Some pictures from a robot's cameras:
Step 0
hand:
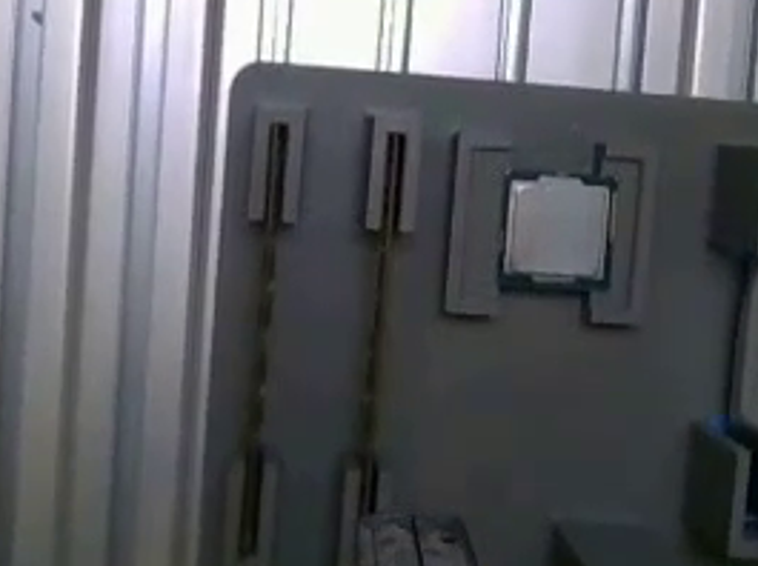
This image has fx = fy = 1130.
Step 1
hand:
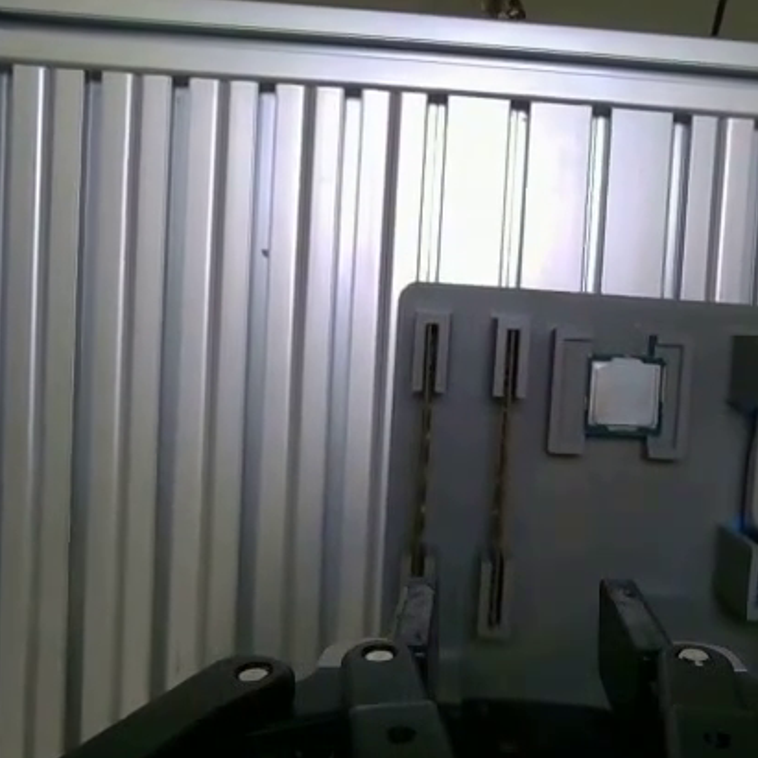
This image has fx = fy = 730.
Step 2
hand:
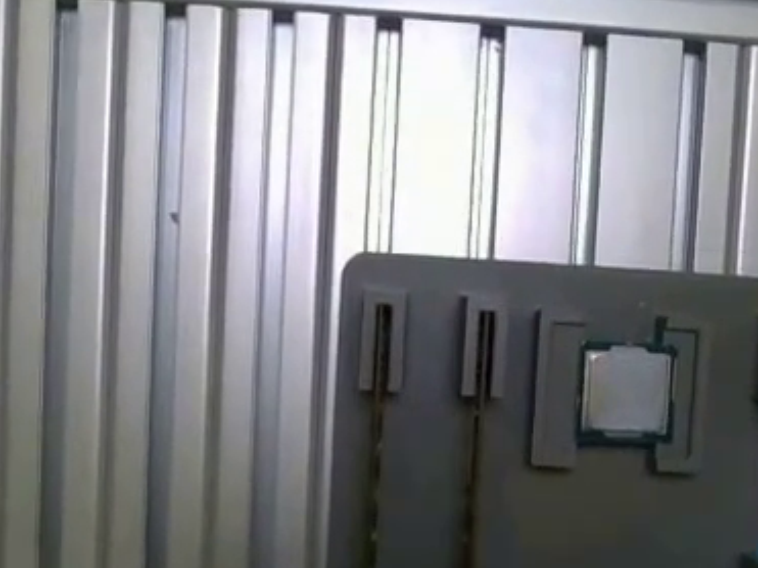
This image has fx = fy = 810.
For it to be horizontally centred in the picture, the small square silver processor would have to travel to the left.
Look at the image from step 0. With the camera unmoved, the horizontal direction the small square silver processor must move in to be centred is left.
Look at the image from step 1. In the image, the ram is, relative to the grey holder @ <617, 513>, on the left.
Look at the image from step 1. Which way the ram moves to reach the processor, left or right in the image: right.
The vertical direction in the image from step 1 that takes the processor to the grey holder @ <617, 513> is down.
